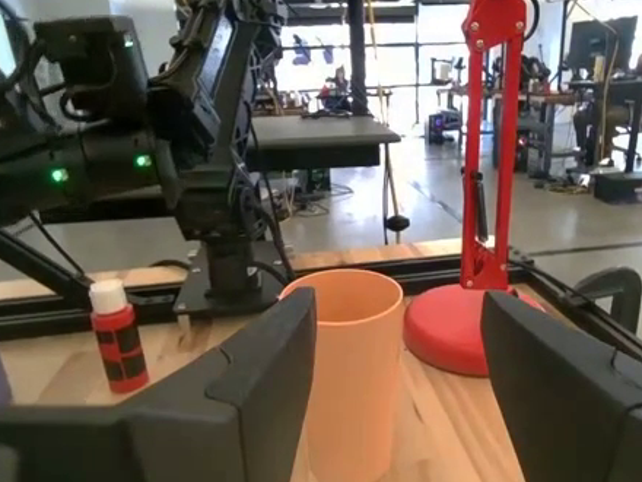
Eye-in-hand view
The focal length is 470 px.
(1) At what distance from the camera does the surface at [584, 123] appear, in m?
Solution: 3.968m.
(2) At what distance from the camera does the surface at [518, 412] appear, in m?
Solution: 0.084m.
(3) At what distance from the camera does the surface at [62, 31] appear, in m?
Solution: 0.337m.
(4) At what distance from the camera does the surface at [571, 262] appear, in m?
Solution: 2.644m.
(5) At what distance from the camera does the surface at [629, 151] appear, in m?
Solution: 3.788m.
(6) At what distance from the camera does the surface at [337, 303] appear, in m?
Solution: 0.323m.
